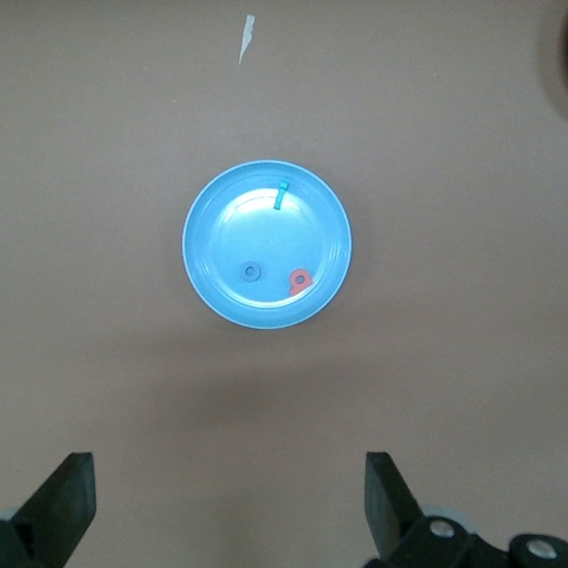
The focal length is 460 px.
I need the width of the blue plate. 199 millimeters
